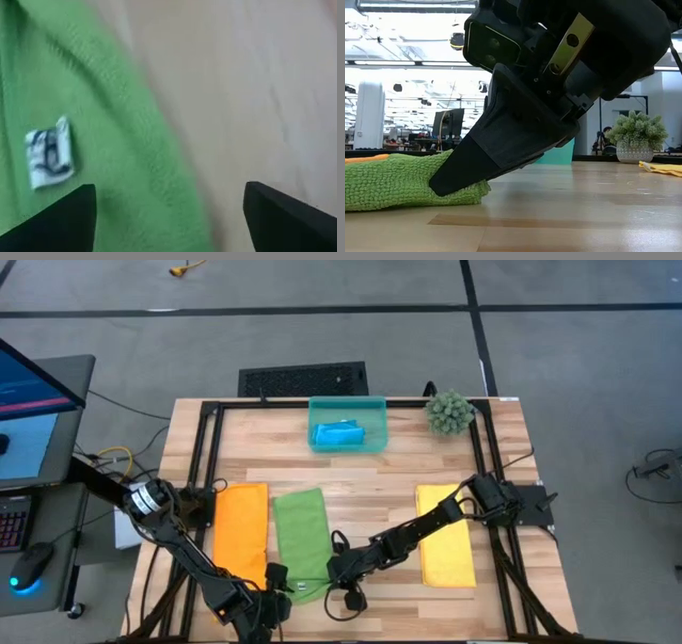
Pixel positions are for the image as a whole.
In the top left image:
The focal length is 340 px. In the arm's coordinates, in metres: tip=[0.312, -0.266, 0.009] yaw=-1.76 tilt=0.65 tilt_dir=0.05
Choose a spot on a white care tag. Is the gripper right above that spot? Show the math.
White care tag: pixel (49, 153)
Where the gripper would land: (172, 202)
Error right in the image ≈ -0.049 m
Error up in the image ≈ 0.020 m
Image right, in the arm's axes = (cos(yaw), sin(yaw)) = (cos(-1.76), sin(-1.76)) = (-0.188, -0.982)
Image up, in the arm's axes = (-sin(yaw), cos(yaw)) = (0.982, -0.188)
Move = error right * image right + error up * image up = -0.049 * (-0.188, -0.982) + 0.020 * (0.982, -0.188) = (0.029, 0.044) m
New position = tip + move = (0.312, -0.266) + (0.029, 0.044) = (0.341, -0.222) m
Distance to move = sqrt(0.029^2 + 0.044^2) = 0.053 m
Lined up (within 0.02 m)? 0.053 >= 0.02, so no
